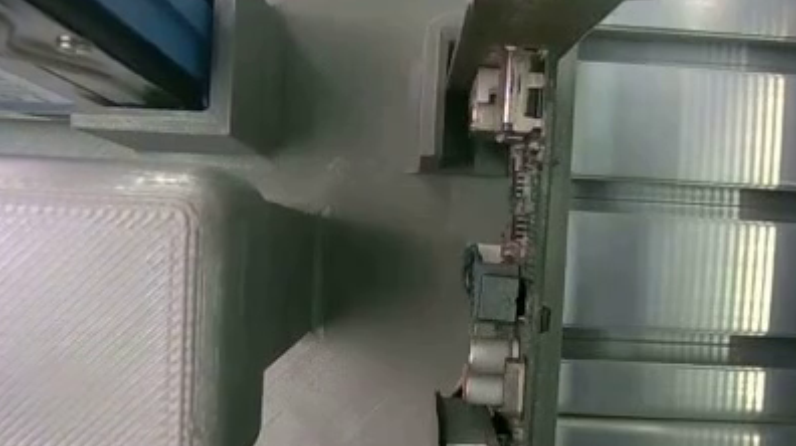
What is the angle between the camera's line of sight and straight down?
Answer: ~1°
